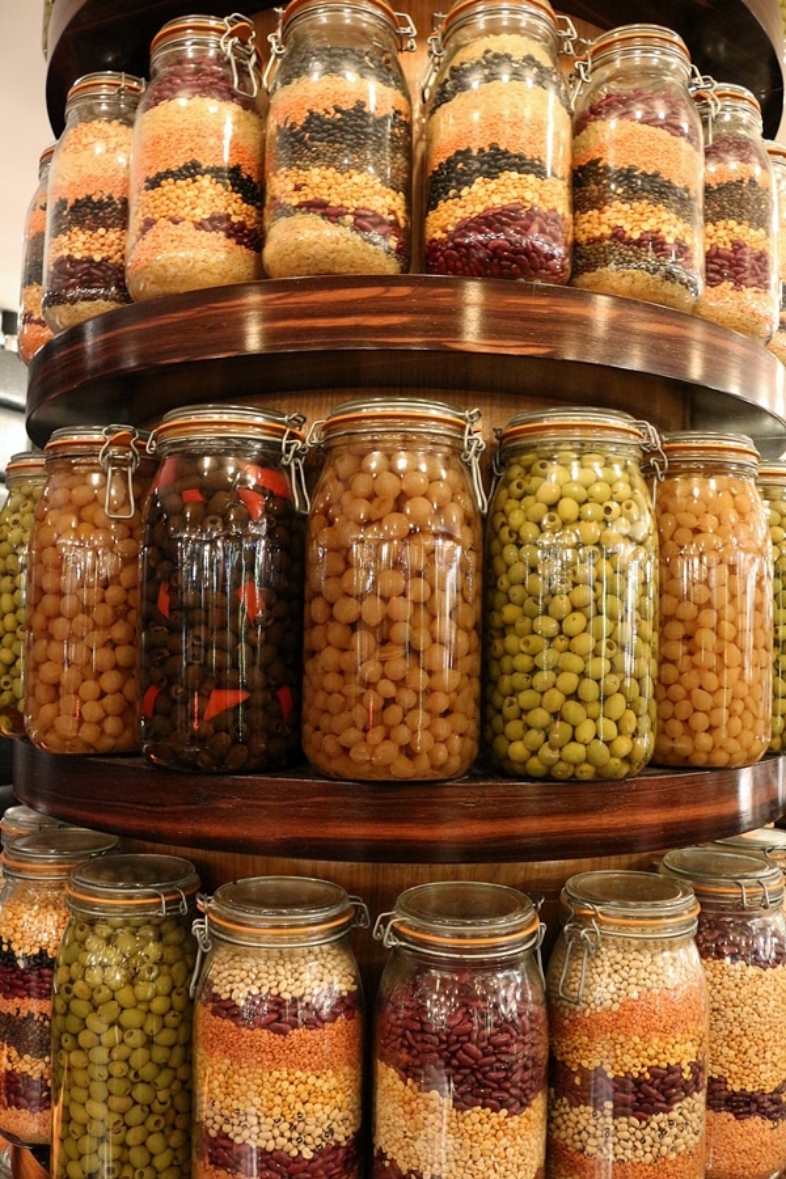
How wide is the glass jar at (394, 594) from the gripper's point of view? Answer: 12.5 cm
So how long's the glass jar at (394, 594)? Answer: 27.0 cm
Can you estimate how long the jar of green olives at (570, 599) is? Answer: 27.0 cm
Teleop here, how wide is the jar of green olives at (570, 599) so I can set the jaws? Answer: 12.2 cm
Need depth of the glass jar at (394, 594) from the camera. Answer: 99.3 cm
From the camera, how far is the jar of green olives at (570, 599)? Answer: 101.7 cm
